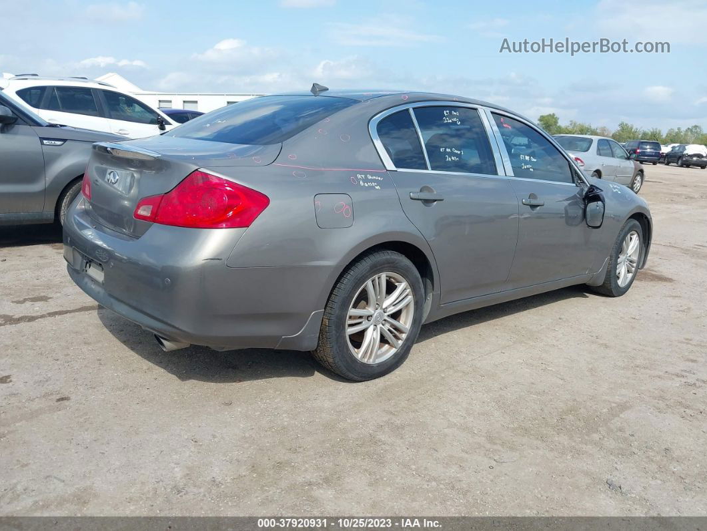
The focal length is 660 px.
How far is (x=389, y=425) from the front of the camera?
3.19 metres

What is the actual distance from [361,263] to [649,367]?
2.10m

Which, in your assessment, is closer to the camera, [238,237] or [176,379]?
[238,237]

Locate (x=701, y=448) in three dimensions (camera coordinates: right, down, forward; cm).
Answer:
(168, 88, 318)

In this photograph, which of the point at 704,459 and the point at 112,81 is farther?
the point at 112,81

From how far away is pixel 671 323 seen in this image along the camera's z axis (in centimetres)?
523

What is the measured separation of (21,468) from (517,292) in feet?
10.7

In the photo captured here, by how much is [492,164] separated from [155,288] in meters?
2.38

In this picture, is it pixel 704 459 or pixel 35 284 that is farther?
pixel 35 284

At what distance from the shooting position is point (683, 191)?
19.5 m

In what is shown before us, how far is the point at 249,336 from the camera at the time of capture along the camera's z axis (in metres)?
3.20

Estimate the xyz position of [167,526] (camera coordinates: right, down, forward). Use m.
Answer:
(-0.66, 0.93, 2.34)

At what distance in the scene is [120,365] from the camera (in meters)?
3.67

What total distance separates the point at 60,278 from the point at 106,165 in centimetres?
217

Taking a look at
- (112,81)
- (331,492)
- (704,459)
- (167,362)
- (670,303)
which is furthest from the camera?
(112,81)

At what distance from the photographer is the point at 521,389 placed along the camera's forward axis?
3721 mm

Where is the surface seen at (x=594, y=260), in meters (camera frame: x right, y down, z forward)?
(1.96, -0.04, 5.35)

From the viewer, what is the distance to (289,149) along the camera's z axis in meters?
3.35

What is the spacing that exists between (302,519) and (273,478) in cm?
29

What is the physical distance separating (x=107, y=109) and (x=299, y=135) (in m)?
7.71

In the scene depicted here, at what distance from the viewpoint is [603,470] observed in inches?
115

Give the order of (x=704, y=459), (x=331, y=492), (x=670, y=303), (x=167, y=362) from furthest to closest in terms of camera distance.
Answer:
(x=670, y=303)
(x=167, y=362)
(x=704, y=459)
(x=331, y=492)

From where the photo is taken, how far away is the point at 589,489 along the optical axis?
2.76m
